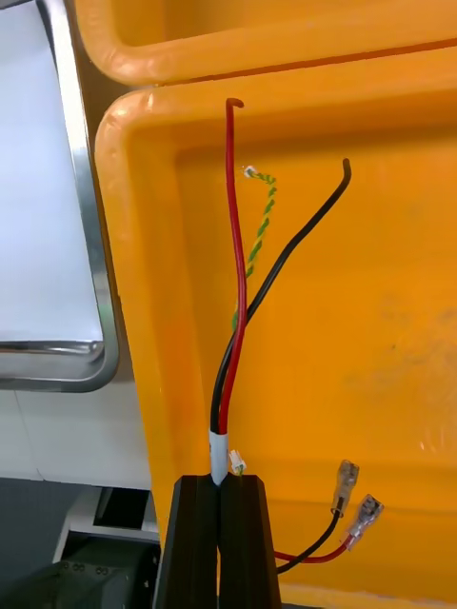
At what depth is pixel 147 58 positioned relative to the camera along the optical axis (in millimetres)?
158

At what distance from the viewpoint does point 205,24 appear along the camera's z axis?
20.7cm

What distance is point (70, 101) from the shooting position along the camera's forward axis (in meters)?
0.203

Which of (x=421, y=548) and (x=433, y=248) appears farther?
(x=421, y=548)

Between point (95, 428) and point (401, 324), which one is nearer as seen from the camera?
point (401, 324)

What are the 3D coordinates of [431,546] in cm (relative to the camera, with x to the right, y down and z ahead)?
(14.6, 16.8, 25.7)

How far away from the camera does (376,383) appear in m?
0.254

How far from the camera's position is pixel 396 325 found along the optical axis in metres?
0.240

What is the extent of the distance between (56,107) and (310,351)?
0.228 meters

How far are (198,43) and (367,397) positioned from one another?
0.754 feet

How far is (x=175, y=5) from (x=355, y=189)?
14.5cm

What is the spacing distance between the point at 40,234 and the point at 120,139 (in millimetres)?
126

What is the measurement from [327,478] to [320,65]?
269 mm

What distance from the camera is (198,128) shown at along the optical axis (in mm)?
179

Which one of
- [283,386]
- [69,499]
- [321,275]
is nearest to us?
[321,275]

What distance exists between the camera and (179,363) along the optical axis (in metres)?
0.237

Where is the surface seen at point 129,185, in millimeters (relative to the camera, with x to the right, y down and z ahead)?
(-43, -56, 176)

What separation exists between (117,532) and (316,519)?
1.416 feet

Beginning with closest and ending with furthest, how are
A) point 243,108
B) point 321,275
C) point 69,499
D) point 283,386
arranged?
point 243,108, point 321,275, point 283,386, point 69,499

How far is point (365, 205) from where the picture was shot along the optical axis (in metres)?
0.222

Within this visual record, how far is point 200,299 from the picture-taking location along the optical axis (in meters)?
0.257

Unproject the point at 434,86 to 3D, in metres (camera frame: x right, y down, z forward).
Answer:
(0.084, -0.086, 0.145)

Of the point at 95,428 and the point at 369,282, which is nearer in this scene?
the point at 369,282
